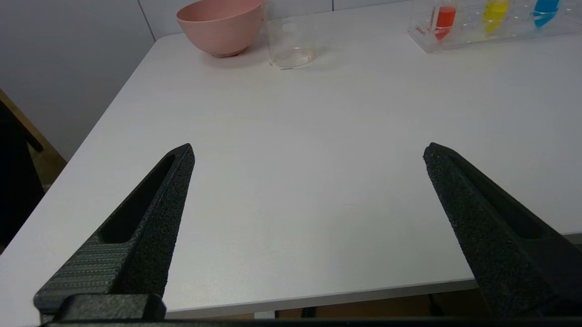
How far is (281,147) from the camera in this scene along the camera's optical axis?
33.0 centimetres

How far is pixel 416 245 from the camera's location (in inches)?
9.00

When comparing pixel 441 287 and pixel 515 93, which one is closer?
pixel 441 287

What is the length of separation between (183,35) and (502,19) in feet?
1.863

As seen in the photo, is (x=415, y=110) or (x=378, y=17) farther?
(x=378, y=17)

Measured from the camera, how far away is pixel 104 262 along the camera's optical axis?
0.067m

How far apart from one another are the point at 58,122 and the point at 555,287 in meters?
1.010

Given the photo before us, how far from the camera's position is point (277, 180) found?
296 mm

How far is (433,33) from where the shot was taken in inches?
16.96

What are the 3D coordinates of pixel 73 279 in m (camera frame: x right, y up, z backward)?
(-0.046, -0.026, -0.063)

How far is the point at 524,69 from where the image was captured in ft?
1.225

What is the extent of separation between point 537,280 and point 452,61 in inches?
16.61

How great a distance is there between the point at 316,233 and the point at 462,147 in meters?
0.175

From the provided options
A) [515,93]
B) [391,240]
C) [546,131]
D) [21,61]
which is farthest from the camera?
[21,61]

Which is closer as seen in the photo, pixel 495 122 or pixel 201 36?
pixel 495 122

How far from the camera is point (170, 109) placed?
16.42 inches

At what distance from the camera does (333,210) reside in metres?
0.262

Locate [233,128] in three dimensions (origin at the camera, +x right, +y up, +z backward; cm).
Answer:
(-6.8, 4.1, -36.7)

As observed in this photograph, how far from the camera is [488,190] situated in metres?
0.090

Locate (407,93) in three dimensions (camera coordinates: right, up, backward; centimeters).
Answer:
(15.1, 8.6, -37.0)

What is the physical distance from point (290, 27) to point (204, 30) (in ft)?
0.454

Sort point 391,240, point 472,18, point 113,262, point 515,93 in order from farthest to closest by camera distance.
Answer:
point 472,18
point 515,93
point 391,240
point 113,262

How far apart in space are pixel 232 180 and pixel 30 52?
0.680 m
